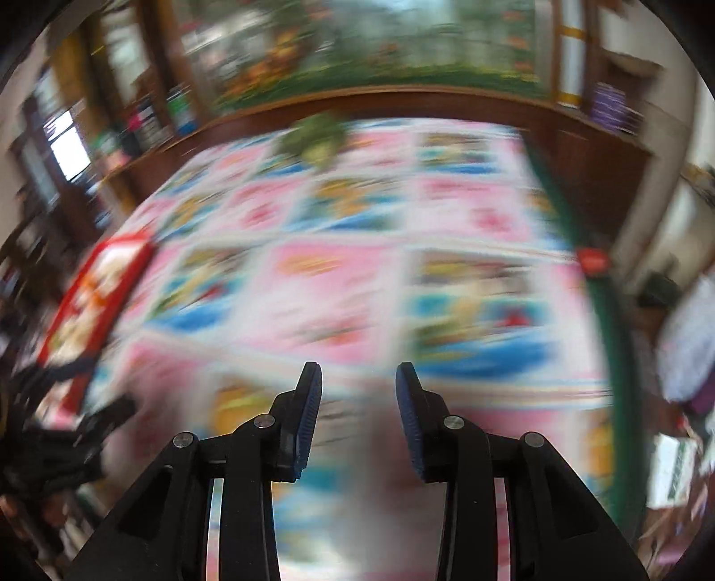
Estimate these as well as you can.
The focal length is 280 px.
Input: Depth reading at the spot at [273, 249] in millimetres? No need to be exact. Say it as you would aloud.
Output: Two hundred eighty-four millimetres.
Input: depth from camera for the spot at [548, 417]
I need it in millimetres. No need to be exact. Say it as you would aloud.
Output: One hundred forty-two millimetres.
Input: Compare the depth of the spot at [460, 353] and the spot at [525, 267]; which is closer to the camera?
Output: The spot at [460, 353].
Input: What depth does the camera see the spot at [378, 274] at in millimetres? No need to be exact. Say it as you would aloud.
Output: Two hundred forty-two millimetres.
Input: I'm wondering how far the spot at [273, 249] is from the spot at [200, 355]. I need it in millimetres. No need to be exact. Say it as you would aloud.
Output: One hundred thirty-five millimetres.
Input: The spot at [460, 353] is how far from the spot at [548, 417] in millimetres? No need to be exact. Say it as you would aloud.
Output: Eighty-four millimetres.
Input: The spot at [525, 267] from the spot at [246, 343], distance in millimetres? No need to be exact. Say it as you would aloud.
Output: Two hundred sixty-one millimetres.
